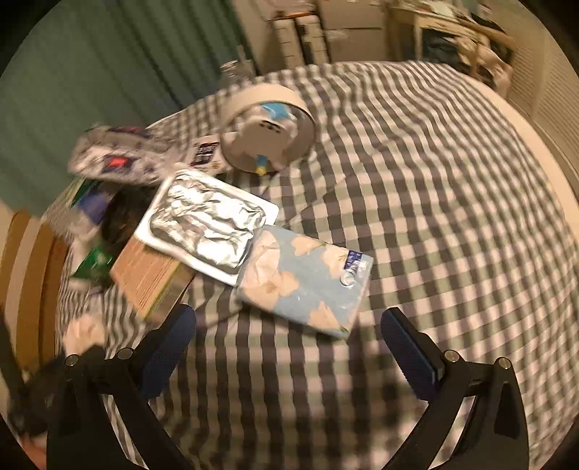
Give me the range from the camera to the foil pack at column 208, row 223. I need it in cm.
14.7 cm
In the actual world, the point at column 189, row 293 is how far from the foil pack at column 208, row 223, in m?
0.059 m
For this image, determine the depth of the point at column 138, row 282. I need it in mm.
144 mm
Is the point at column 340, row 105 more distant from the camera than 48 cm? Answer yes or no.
no
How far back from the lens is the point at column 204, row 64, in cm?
129.8 cm
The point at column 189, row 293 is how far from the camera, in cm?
16.1 cm
